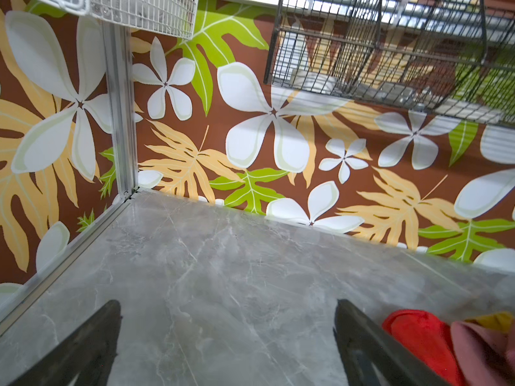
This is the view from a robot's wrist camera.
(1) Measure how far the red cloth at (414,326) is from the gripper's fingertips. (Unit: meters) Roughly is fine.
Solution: 0.33 m
